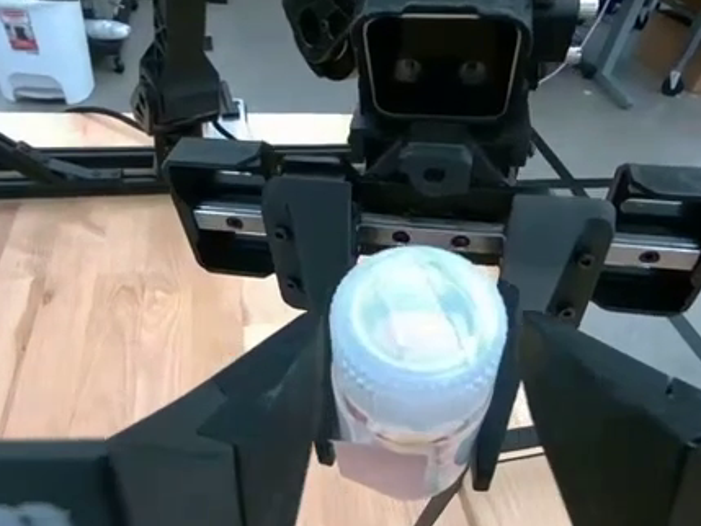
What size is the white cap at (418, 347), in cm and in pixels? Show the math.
Actual span: about 3.5 cm
Edge pixels: (418, 247), (418, 432)
Span in the image = 432 - 247 = 185 px
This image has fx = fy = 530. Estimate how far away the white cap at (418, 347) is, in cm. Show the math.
Depth = focal length * actual span / span in the image = 530 * 3.5 / 185 = 10.0 cm
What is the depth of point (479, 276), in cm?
9.9
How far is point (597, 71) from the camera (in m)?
3.114
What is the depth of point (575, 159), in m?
2.467
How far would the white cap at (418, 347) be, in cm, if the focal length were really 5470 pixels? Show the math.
Depth = focal length * actual span / span in the image = 5470 * 3.5 / 185 = 103.5 cm
